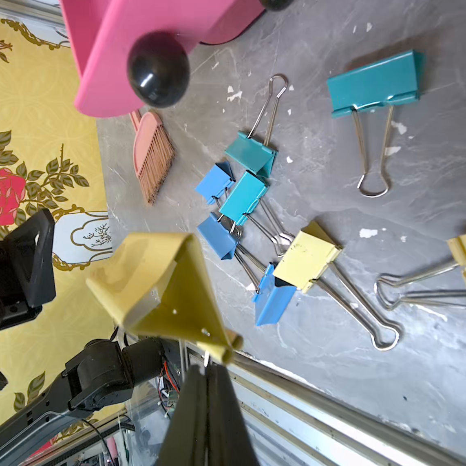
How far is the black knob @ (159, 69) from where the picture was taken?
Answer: roughly 12.6 centimeters
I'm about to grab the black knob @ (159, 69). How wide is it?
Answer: roughly 2.9 centimeters
